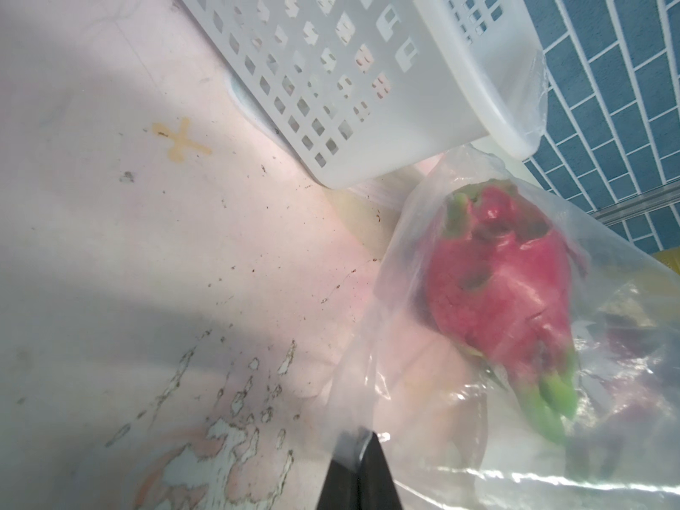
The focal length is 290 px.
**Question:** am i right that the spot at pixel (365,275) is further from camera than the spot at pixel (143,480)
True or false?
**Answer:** True.

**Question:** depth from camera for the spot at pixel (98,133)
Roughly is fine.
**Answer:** Approx. 120 mm.

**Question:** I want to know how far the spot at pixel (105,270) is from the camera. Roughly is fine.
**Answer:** Approx. 107 mm.

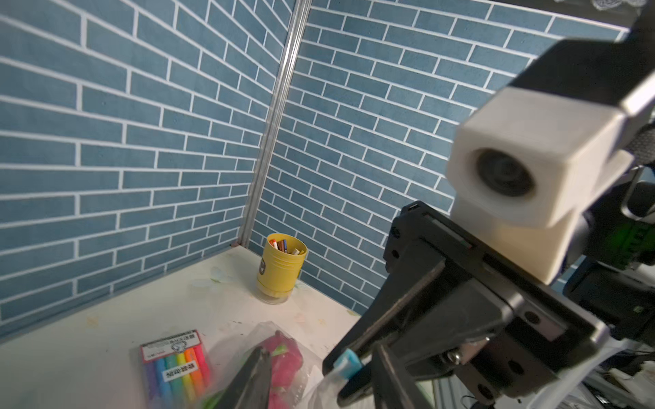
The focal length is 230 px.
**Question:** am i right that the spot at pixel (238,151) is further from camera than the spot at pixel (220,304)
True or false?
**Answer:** True.

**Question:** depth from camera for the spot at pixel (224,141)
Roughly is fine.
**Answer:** Approx. 613 mm.

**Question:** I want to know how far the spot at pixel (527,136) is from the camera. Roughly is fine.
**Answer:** Approx. 66 mm.

